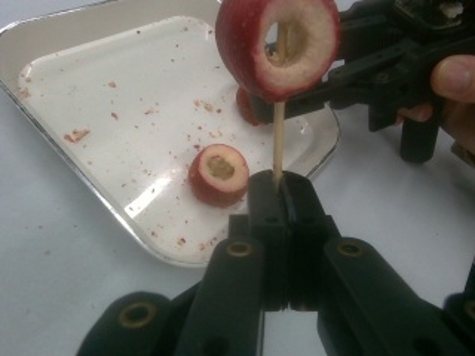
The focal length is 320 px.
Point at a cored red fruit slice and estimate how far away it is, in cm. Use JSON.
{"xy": [220, 169], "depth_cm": 15.9}
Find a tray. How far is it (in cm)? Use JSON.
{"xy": [125, 95], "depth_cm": 17.5}
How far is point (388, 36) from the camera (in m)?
0.190
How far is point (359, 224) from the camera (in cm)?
20.2
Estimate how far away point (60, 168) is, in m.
0.147
